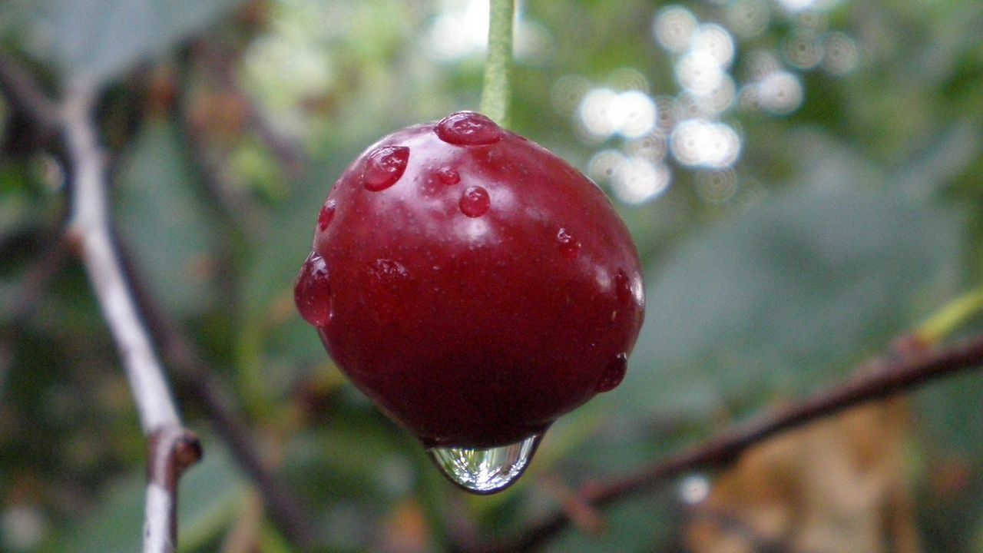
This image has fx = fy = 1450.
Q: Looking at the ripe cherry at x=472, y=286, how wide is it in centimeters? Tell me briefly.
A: The breadth of the ripe cherry at x=472, y=286 is about 1.8cm.
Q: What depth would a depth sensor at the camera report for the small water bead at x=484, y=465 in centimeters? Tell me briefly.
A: Measured from the camera, the small water bead at x=484, y=465 is 8.9cm away.
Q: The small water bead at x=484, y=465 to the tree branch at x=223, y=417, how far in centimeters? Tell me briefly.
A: Going straight from the small water bead at x=484, y=465 to the tree branch at x=223, y=417 covers 5.9cm.
